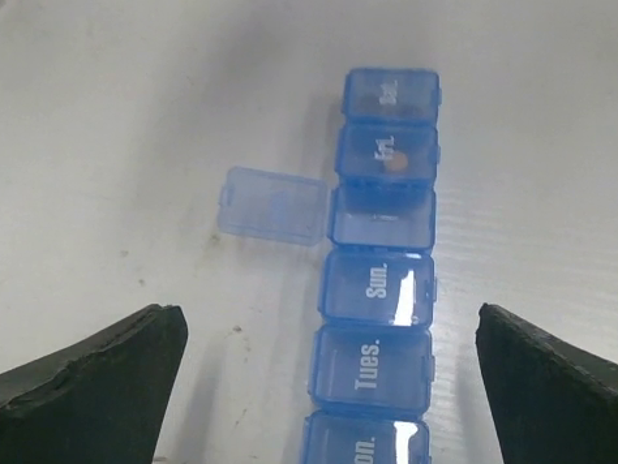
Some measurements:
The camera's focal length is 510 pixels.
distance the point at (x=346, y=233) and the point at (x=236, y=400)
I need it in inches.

2.9

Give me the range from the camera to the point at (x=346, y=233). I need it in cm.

19.2

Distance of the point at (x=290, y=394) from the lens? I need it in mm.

186

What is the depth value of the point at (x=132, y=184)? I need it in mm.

239

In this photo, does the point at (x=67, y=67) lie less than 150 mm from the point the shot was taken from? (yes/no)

No

